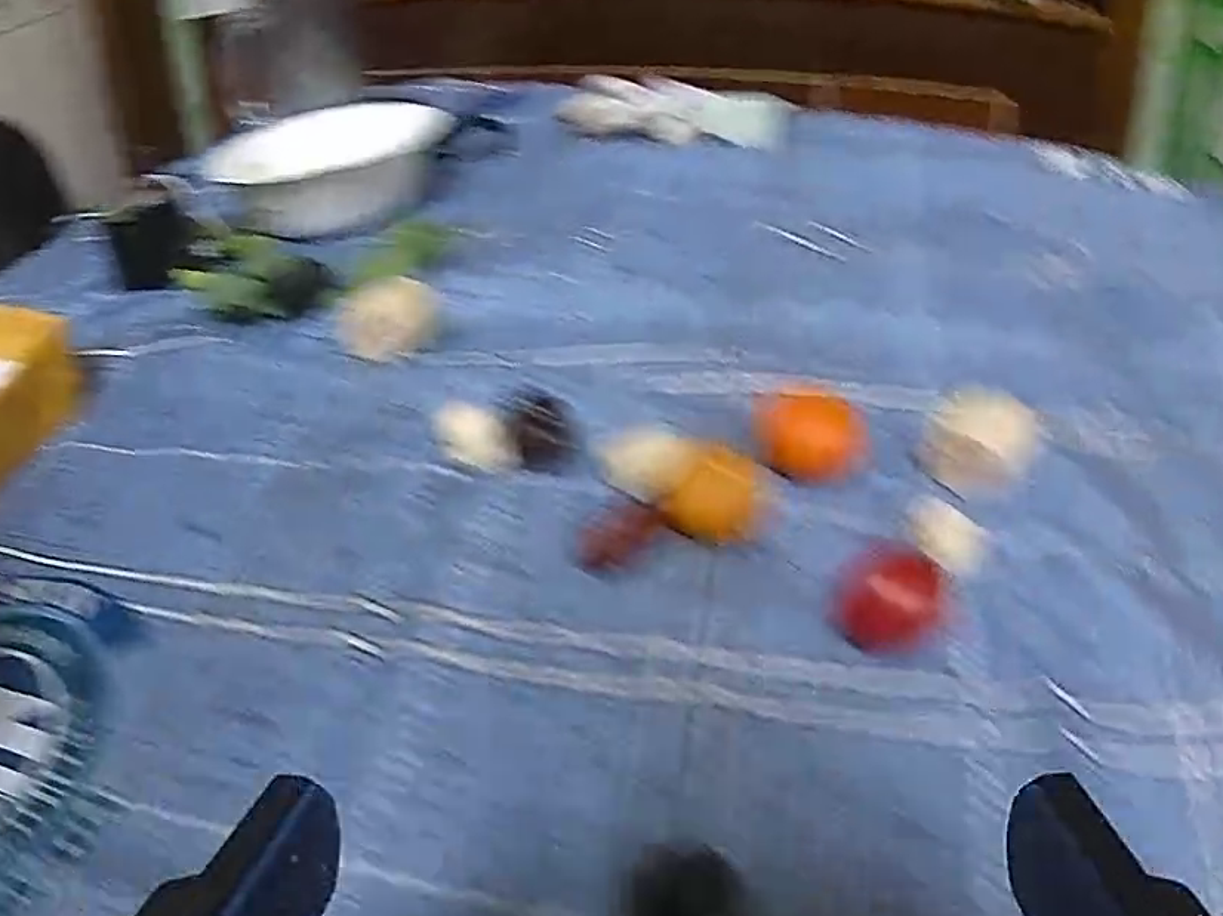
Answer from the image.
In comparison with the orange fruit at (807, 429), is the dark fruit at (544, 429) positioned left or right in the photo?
left
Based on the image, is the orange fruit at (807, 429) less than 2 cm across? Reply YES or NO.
NO
